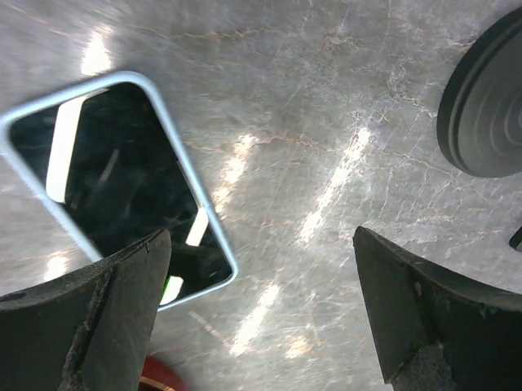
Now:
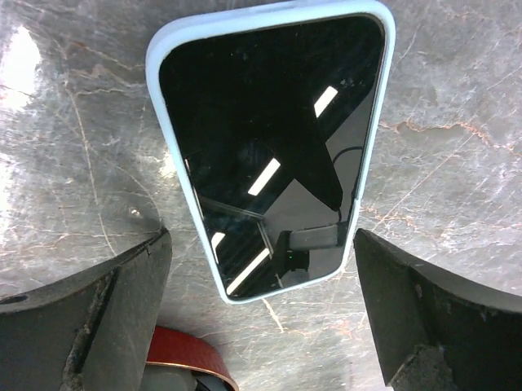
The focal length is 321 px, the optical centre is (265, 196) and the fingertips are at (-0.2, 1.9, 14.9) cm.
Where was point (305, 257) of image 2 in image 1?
[192, 262]
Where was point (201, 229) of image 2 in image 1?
[85, 244]
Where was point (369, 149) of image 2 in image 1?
[187, 167]
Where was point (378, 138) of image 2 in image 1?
[209, 159]
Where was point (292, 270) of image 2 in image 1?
[182, 277]
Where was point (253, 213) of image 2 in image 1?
[120, 227]
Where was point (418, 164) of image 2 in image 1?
[262, 175]
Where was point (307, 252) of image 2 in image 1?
[194, 258]
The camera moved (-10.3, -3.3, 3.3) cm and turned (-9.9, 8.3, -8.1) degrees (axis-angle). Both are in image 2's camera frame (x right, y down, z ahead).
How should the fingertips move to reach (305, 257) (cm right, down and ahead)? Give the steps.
In image 1: (192, 262)
Lens distortion: small
Corrected for the turn = (192, 262) rotated by (9.9, -8.3, 8.1) degrees = (138, 193)
Disparity in x = 138 - 305 = -167 px
Pixels from centre = 138 - 265 = -127 px
Depth = (focal length * move right - pixels from centre * move ahead) / disparity = (321 * (-10.3) - (-127) * 3.3) / (-167) = (-3306.3 - (-419.1)) / (-167) = -2887.2 / (-167) = 17.3 cm
Right of the camera = (x - centre x) * depth / focal length = (305 - 265) * 17.3 / 321 = 2.2 cm
Down from the camera = (y - centre y) * depth / focal length = (257 - 196) * 17.3 / 321 = 3.3 cm
Offset = (right, down, depth) - fingertips = (2.2, 3.3, 17.3) - (-0.2, 1.9, 14.9) = (2.4, 1.4, 2.4) cm
Would the fingertips close on that exact spot? no
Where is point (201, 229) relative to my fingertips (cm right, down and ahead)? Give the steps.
In image 1: (85, 244)
Lens distortion: small
Corrected for the turn = (85, 244) rotated by (9.9, -8.3, 8.1) degrees = (17, 159)
Disparity in x = 17 - 201 = -184 px
Pixels from centre = 17 - 265 = -248 px
Depth = (focal length * move right - pixels from centre * move ahead) / disparity = (321 * (-10.3) - (-248) * 3.3) / (-184) = (-3306.3 - (-818.4)) / (-184) = -2487.9 / (-184) = 13.5 cm
Right of the camera = (x - centre x) * depth / focal length = (201 - 265) * 13.5 / 321 = -2.7 cm
Down from the camera = (y - centre y) * depth / focal length = (229 - 196) * 13.5 / 321 = 1.4 cm
Offset = (right, down, depth) - fingertips = (-2.7, 1.4, 13.5) - (-0.2, 1.9, 14.9) = (-2.5, -0.5, -1.4) cm
Would the fingertips close on that exact spot? maybe
